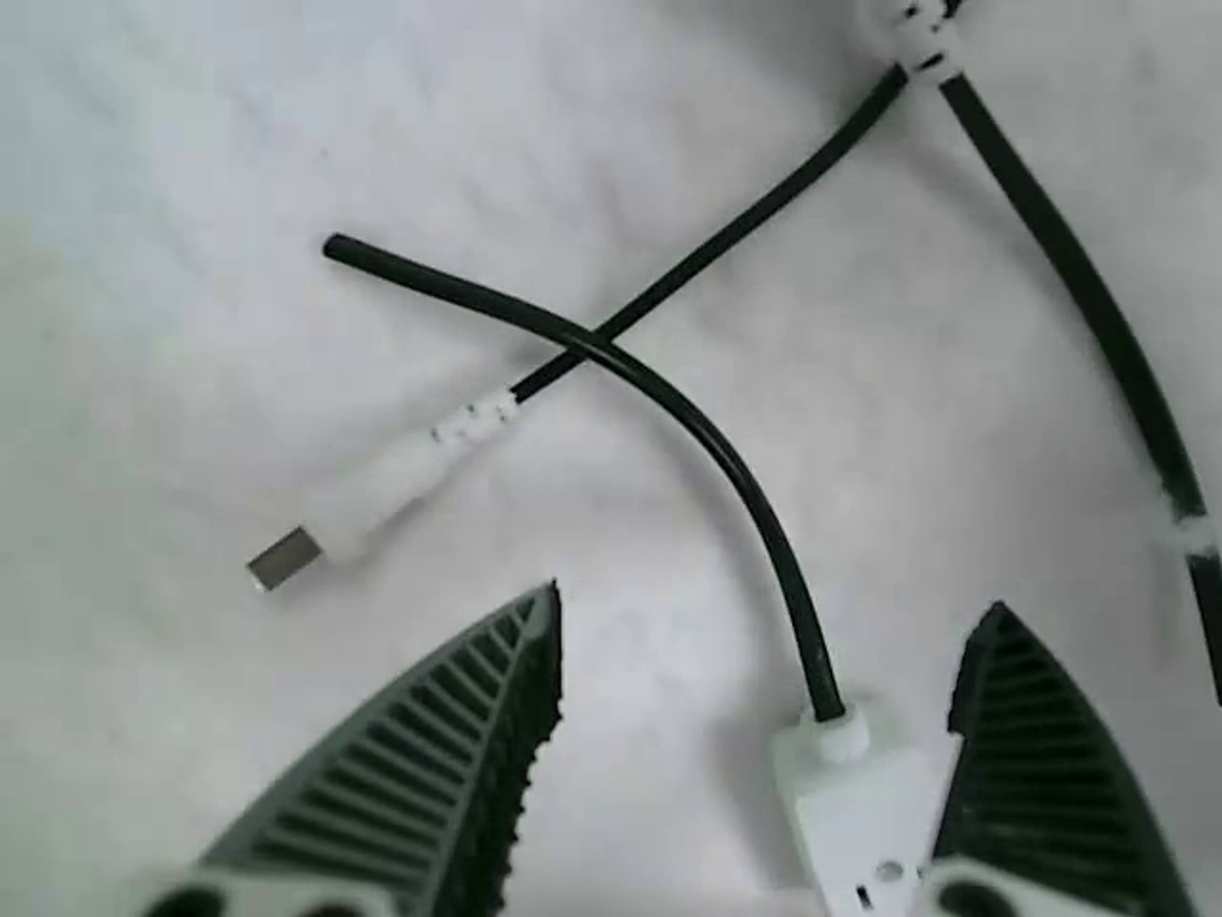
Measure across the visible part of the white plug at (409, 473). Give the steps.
Real size: about 5.2 cm
Endpoints: (254, 578), (516, 403)
Size in the image = sqrt((516 - 254)^2 + (578 - 403)^2) = 315 px
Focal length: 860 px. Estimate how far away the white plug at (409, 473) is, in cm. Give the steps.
Depth = focal length * real size / size in the image = 860 * 5.2 / 315 = 14.2 cm
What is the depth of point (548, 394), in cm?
15.2
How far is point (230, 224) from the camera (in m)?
0.144
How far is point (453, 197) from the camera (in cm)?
14.2
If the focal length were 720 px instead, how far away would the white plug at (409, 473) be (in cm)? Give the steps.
Depth = focal length * real size / size in the image = 720 * 5.2 / 315 = 11.9 cm
